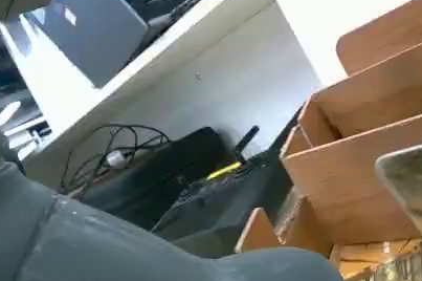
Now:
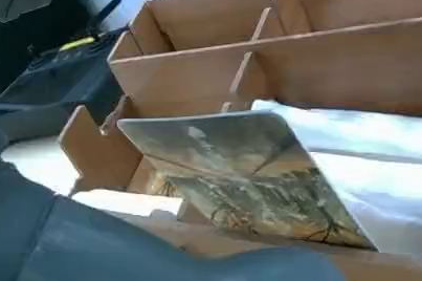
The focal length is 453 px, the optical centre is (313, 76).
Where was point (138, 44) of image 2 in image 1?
[309, 141]
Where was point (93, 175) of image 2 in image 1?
out of view
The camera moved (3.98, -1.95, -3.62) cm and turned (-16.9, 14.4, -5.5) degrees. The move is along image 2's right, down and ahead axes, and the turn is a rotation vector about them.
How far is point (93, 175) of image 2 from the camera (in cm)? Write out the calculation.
Same point in image 1: out of view, so can't triangulate
Estimated depth ≈ 23.1 cm
